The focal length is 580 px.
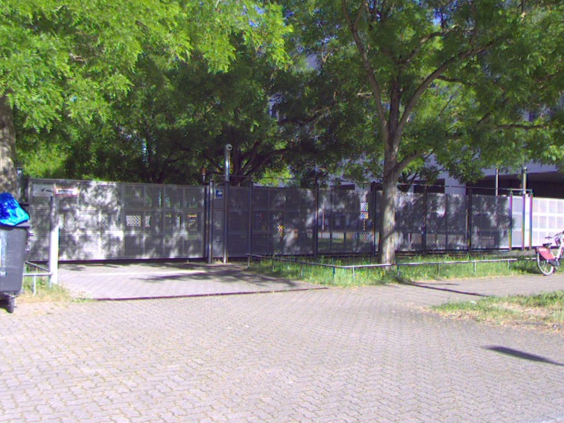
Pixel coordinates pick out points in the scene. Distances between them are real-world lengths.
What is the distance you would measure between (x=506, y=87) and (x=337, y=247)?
881 cm

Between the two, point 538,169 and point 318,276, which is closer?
point 318,276

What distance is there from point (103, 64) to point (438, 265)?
10.0m

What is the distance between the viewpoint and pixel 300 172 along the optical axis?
25.2 metres

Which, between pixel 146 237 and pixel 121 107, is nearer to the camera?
pixel 146 237

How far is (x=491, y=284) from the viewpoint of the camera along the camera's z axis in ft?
41.2

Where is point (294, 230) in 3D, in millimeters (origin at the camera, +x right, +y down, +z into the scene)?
(376, 579, 18813)

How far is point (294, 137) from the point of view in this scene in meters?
21.2

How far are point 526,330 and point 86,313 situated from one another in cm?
593

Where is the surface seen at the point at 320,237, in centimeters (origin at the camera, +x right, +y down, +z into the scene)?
(125, 82, 1935)

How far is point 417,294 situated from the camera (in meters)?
10.8

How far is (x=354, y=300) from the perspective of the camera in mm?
9840

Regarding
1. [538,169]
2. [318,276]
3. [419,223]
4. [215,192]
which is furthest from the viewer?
[538,169]

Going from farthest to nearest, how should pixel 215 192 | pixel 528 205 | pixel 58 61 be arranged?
pixel 528 205 → pixel 215 192 → pixel 58 61

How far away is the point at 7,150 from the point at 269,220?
986 centimetres

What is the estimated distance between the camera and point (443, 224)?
74.6 feet

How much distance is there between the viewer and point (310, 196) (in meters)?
19.2

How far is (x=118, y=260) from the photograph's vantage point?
15.4 meters

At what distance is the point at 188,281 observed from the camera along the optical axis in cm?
1183

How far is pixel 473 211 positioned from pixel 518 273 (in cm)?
932

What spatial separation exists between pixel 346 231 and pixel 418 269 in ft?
21.1

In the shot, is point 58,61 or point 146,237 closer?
point 58,61

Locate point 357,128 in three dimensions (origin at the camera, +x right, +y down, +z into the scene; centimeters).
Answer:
(240, -258, 1892)
